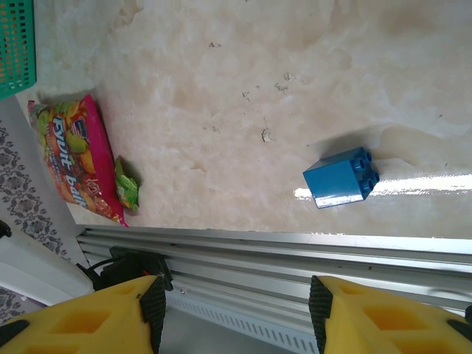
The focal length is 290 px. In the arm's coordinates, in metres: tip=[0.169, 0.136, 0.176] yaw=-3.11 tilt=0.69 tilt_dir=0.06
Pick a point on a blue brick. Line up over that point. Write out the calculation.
Blue brick: at (341, 178)
Where the gripper would land: (382, 147)
Gap right in the image ≈ -0.016 m
Gap up in the image ≈ -0.018 m
Image right, in the arm's axes = (cos(yaw), sin(yaw)) = (cos(-3.11), sin(-3.11)) = (-1.000, -0.032)
Image up, in the arm's axes = (-sin(yaw), cos(yaw)) = (0.032, -1.000)
Move = gap right × image right + gap up × image up = -0.016 × (-1.000, -0.032) + (-0.018) × (0.032, -1.000) = (0.015, 0.019) m
Target = tip + move = (0.169, 0.136) + (0.015, 0.019) = (0.184, 0.155) m
Distance to move = √(0.015² + 0.019²) = 0.024 m
Lined up to begin with (within 0.02 m)? 0.024 ≥ 0.02, so no
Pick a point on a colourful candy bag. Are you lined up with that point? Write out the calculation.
Colourful candy bag: at (69, 128)
Where the gripper would land: (382, 147)
Gap right in the image ≈ -0.430 m
Gap up in the image ≈ -0.053 m (as if seen from straight overhead; perspective puts the point's pixel above the landing spot)
Image right, in the arm's axes = (cos(yaw), sin(yaw)) = (cos(-3.11), sin(-3.11)) = (-1.000, -0.032)
Image up, in the arm's axes = (-sin(yaw), cos(yaw)) = (0.032, -1.000)
Move = gap right × image right + gap up × image up = -0.430 × (-1.000, -0.032) + (-0.053) × (0.032, -1.000) = (0.428, 0.067) m
Target = tip + move = (0.169, 0.136) + (0.428, 0.067) = (0.597, 0.203) m
Distance to move = √(0.428² + 0.067²) = 0.433 m
Lined up (within 0.02 m)? 0.433 ≥ 0.02, so no
